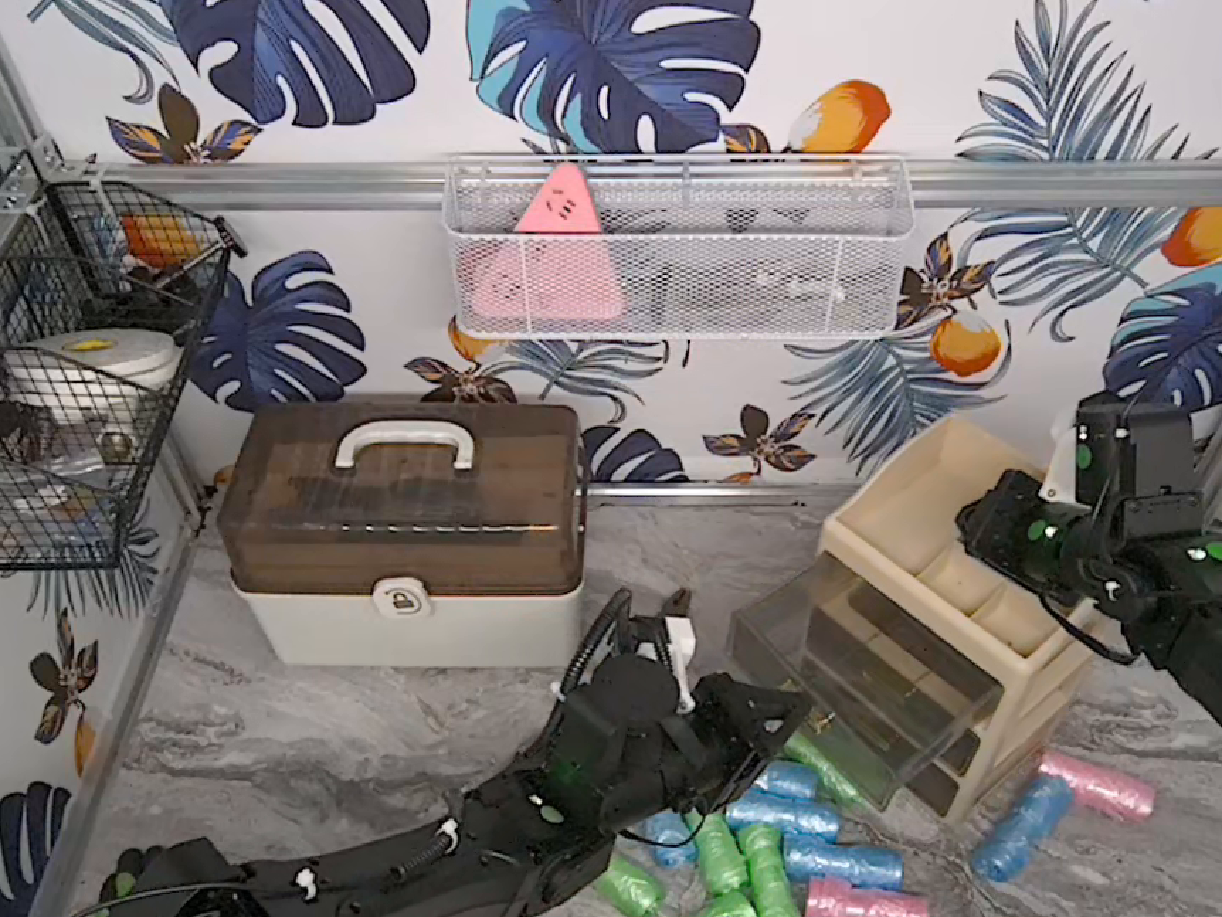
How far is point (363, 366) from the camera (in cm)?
115.3
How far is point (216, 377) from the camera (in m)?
1.17
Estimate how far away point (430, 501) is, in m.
1.10
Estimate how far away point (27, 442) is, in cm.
96.7
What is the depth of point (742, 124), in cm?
93.1
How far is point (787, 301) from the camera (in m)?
0.92
